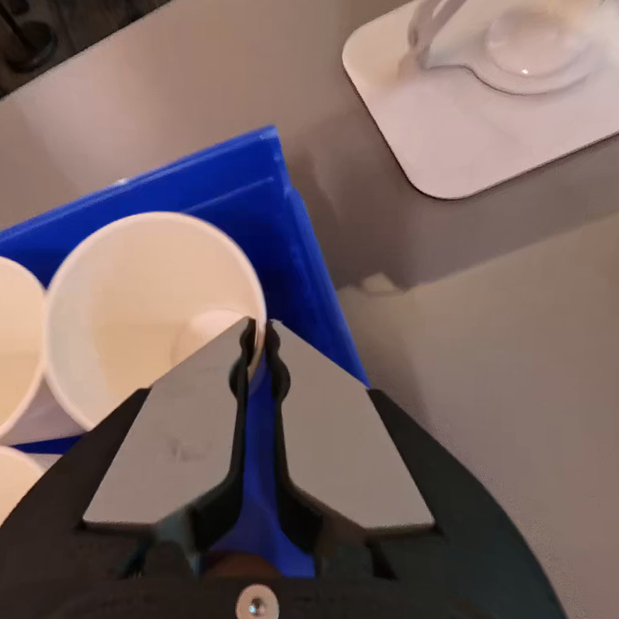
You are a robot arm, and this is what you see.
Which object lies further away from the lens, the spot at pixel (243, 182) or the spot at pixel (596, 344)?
the spot at pixel (596, 344)
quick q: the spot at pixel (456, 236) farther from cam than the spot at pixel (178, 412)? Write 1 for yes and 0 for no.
1
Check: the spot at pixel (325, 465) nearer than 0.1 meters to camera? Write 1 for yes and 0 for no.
1
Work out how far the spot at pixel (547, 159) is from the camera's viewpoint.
0.271 meters
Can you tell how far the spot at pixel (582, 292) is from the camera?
0.242 meters
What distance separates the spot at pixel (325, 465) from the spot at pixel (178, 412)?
0.037 meters
